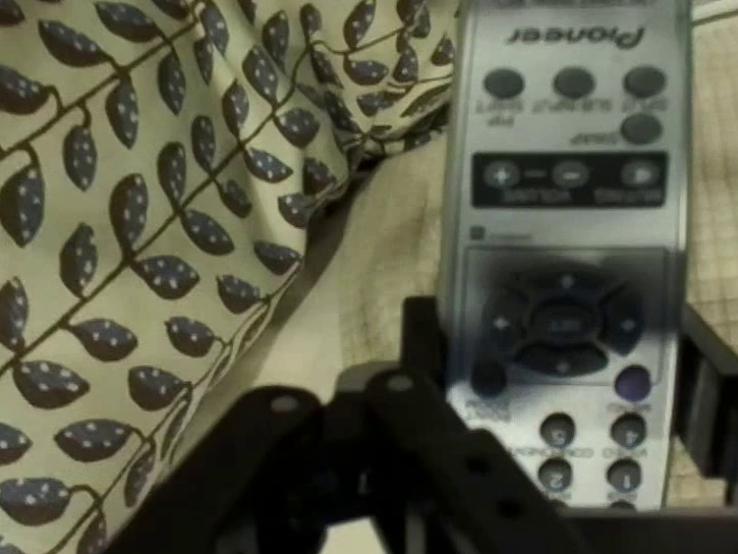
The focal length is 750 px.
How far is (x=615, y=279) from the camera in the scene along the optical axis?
138mm

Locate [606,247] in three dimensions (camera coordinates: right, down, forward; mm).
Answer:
(45, -5, 138)

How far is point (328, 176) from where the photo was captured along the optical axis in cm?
27.8

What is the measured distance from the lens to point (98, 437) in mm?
212

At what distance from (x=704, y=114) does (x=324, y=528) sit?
22.0cm

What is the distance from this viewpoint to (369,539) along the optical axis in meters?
0.24

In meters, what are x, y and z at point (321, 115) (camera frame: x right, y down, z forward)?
(-0.017, -0.058, 0.268)

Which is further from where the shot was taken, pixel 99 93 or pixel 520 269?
pixel 99 93

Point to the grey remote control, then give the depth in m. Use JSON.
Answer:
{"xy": [572, 224], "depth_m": 0.138}

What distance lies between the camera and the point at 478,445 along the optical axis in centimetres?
10.0

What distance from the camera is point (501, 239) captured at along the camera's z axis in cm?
14.1

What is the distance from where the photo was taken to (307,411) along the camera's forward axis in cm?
11.6

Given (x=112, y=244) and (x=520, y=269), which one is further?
(x=112, y=244)

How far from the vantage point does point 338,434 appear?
119 millimetres

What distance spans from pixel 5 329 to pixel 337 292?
4.24 inches

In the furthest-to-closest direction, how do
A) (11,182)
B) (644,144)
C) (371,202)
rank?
(371,202), (11,182), (644,144)

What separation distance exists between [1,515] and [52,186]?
89mm
